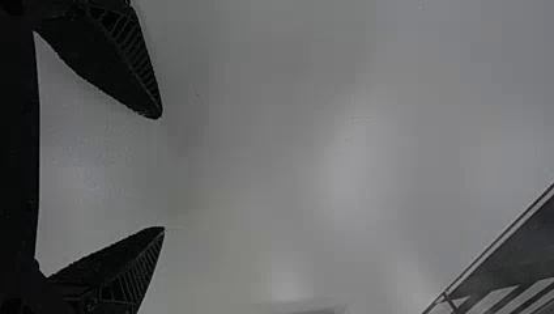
How far is pixel x=69, y=55 from where the picture was taken? Tell me briefly.

It's roughly 13.8 centimetres from the lens.

If you stretched a string from pixel x=69, y=55 straight to pixel x=515, y=96, how long would it be? Tell me briefly.

Roughly 30.5 centimetres in a straight line.

Please identify which of pixel x=183, y=267 and pixel x=89, y=234 is nearest the camera. Tell me briefly.

It looks like pixel x=89, y=234 is nearer.

Compute the depth of pixel x=103, y=42 in camera coordinates. Tell me briefly.

It's about 13.2 centimetres away.

Camera distance of pixel x=515, y=96? Tell me briefly.

Its depth is about 22.4 centimetres.

What is the Euclidean distance between pixel x=183, y=267 and pixel x=328, y=200? Tell me briefly.

Somewhere around 14.4 centimetres.

If I'm looking through this camera, how far away is pixel x=328, y=200? Tell me briefly.

Somewhere near 24.8 centimetres.

distance from camera to pixel x=92, y=73? Tell me briefly.

Roughly 14.7 centimetres from the viewpoint.

